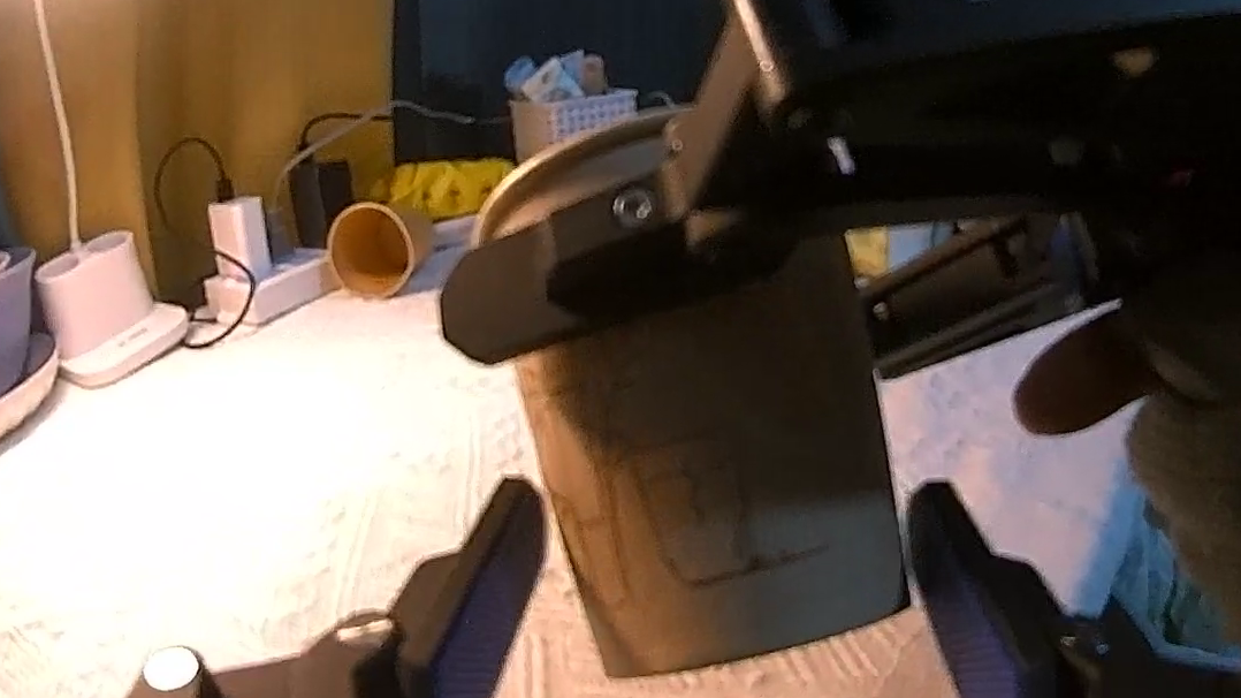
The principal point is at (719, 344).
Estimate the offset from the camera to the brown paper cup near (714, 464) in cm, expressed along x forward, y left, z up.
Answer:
(9.7, 0.1, -2.0)
